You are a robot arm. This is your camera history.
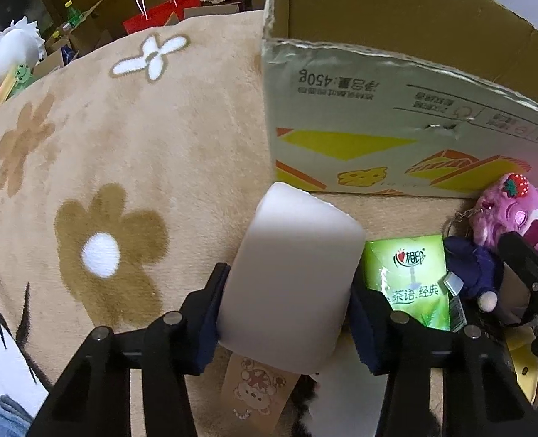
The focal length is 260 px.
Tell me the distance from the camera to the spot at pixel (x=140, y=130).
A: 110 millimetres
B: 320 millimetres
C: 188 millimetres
C
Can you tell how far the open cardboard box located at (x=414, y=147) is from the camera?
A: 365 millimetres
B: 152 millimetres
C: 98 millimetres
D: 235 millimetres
C
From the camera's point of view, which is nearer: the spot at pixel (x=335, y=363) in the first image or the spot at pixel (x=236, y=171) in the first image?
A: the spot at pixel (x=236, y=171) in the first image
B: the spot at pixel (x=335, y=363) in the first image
B
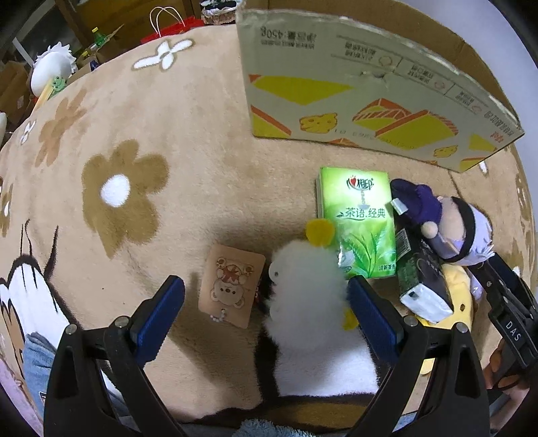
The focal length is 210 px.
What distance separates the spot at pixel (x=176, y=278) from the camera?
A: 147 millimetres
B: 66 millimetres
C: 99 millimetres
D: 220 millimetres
C
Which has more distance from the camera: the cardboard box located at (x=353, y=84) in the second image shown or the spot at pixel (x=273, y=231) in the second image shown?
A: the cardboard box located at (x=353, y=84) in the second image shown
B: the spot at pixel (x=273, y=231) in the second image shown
B
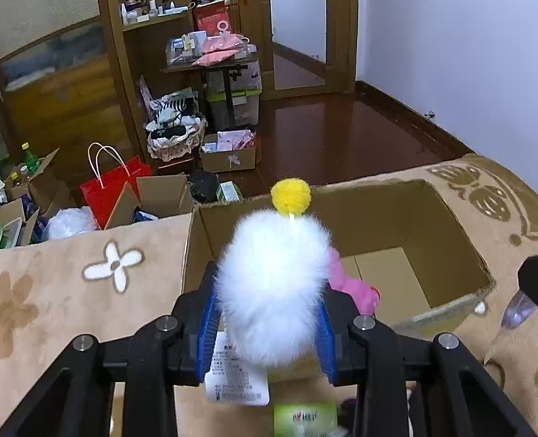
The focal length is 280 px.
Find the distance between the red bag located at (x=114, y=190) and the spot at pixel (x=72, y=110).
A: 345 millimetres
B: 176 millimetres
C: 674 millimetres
C
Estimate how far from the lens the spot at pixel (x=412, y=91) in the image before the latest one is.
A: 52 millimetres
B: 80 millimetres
B
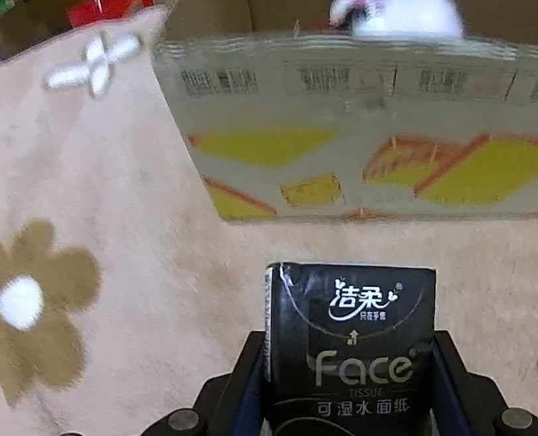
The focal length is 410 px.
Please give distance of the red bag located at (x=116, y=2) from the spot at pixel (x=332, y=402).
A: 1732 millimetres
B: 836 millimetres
B
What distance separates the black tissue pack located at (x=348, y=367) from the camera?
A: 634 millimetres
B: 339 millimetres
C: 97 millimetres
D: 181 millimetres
C
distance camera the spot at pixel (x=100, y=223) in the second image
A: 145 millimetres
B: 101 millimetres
A
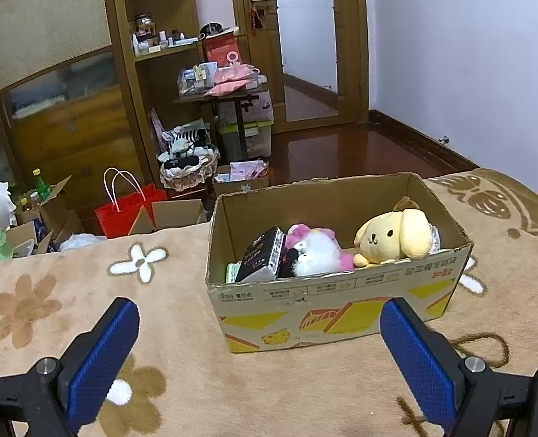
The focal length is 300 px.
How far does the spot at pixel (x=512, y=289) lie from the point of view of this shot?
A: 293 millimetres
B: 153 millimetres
A
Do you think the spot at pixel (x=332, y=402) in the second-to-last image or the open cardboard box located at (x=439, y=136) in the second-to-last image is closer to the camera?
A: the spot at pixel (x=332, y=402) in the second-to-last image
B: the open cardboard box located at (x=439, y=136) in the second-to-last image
A
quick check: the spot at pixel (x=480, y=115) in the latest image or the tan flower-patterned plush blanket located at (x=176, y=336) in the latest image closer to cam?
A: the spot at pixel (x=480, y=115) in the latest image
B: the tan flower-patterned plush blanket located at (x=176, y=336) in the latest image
B
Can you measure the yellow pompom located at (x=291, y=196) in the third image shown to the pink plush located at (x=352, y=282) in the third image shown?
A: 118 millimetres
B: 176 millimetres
B
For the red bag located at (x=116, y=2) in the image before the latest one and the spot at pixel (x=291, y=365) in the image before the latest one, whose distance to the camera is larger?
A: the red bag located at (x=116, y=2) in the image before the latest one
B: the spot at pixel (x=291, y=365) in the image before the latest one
A
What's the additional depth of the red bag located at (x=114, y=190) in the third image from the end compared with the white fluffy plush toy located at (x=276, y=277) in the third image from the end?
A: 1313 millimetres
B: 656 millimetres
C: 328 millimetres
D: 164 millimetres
B
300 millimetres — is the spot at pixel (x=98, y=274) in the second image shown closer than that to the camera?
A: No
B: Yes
B
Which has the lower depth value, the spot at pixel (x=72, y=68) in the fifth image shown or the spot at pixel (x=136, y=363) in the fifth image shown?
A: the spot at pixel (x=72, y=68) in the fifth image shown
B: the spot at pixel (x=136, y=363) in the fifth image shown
B
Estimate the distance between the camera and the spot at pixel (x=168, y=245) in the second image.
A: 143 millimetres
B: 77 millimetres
A
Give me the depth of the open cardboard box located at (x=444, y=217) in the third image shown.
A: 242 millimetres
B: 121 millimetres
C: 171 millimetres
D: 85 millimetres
A
